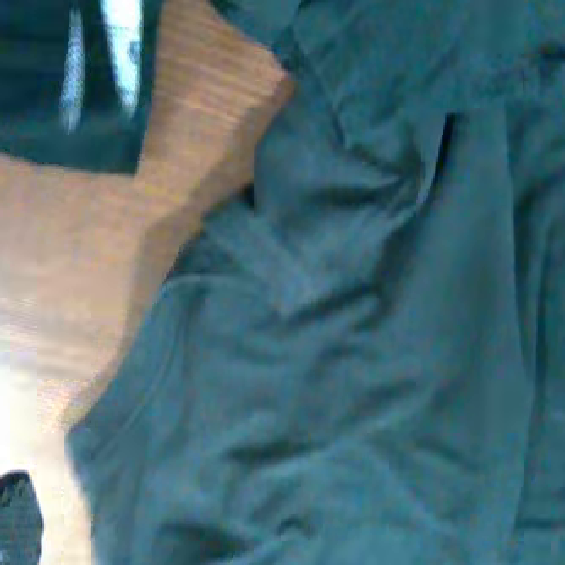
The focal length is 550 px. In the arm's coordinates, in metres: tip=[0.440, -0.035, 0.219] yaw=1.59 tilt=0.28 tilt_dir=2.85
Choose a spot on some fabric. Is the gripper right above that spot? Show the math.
Fabric: at (513, 288)
Spot straight below the gripper: (273, 290)
Gap right in the picture ≈ 0.144 m
Gap up in the picture ≈ 0.002 m
Picture right, in the arm's axes = (cos(yaw), sin(yaw)) = (cos(1.59), sin(1.59)) = (-0.019, 1.000)
Picture up, in the arm's axes = (-sin(yaw), cos(yaw)) = (-1.000, -0.019)
Move = gap right × picture right + gap up × picture up = 0.144 × (-0.019, 1.000) + 0.002 × (-1.000, -0.019) = (-0.005, 0.144) m
New position = tip + move = (0.440, -0.035) + (-0.005, 0.144) = (0.435, 0.109) m
Length of the move = √((-0.005)² + 0.144²) = 0.144 m
Lined up (within 0.02 m)? 0.144 ≥ 0.02, so no
